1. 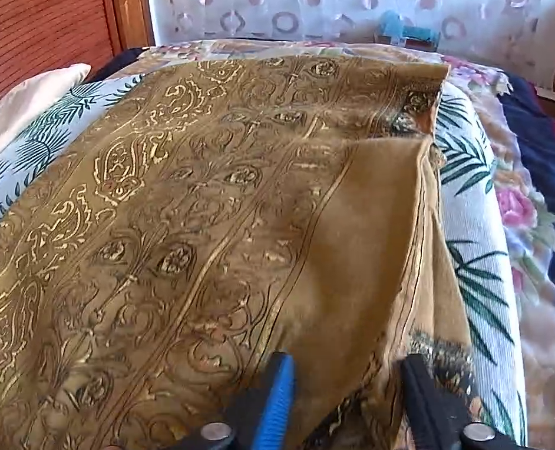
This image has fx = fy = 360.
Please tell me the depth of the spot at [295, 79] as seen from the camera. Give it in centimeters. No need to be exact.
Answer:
28 centimetres
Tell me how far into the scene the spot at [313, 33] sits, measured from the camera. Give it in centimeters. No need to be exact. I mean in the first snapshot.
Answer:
186 centimetres
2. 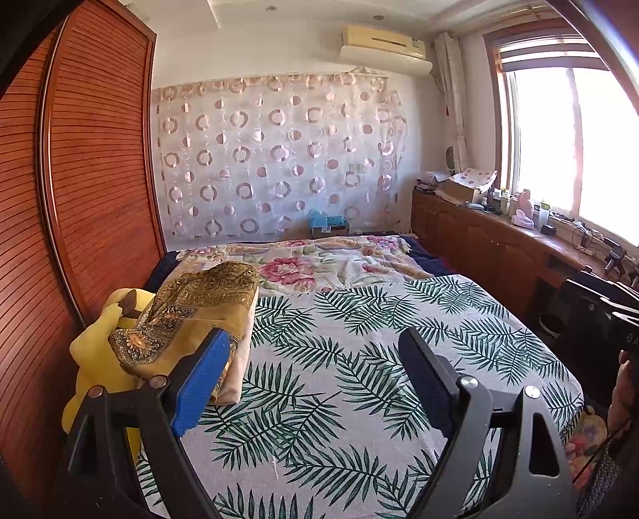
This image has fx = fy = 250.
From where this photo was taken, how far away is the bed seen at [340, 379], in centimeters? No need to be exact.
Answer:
31 centimetres
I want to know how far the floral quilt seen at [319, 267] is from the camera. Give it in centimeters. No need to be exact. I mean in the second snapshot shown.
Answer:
120 centimetres
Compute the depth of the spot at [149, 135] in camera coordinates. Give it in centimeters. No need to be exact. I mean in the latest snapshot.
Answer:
90 centimetres
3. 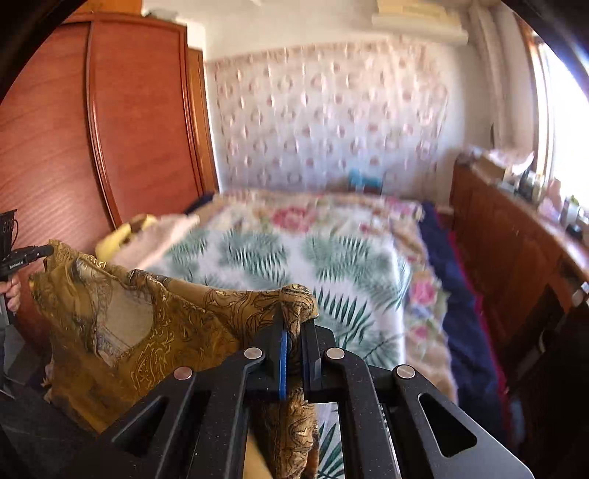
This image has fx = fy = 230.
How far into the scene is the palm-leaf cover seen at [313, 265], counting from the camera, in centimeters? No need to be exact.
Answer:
46 centimetres
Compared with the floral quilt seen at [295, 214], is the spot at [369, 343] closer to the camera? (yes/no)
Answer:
yes
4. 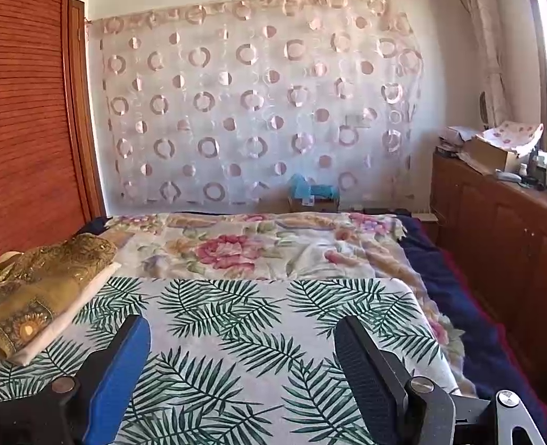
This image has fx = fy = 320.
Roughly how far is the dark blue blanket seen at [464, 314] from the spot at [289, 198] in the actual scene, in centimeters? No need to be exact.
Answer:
152 centimetres
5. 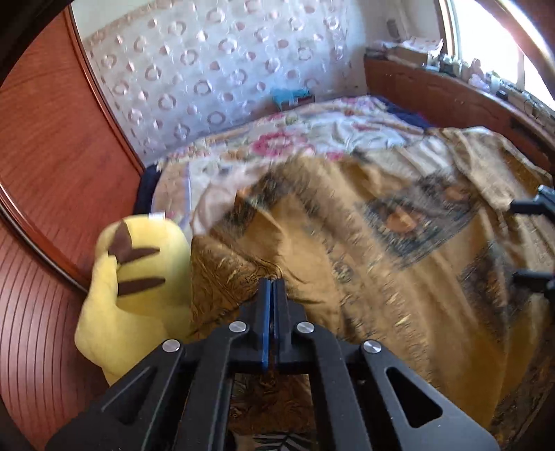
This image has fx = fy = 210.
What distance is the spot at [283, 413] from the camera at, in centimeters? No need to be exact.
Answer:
9 centimetres
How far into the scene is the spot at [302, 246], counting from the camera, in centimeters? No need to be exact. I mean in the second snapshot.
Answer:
141 centimetres
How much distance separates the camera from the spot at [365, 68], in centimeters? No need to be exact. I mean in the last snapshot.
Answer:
149 centimetres
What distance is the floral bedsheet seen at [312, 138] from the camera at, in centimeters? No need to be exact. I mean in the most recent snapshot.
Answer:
87 centimetres
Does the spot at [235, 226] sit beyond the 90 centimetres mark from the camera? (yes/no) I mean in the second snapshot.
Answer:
yes
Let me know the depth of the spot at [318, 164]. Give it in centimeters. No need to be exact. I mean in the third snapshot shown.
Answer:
201 centimetres
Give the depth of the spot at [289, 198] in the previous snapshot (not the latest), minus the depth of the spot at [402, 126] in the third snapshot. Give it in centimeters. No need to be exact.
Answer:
59 centimetres
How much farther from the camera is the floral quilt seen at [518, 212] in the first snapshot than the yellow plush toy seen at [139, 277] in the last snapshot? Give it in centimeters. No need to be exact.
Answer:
25 centimetres
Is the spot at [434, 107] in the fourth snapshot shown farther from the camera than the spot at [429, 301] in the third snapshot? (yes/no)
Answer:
yes
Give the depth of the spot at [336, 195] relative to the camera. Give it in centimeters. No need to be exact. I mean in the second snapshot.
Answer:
208 centimetres
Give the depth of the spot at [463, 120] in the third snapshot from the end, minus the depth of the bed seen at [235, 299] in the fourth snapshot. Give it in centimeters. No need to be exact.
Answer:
92 centimetres
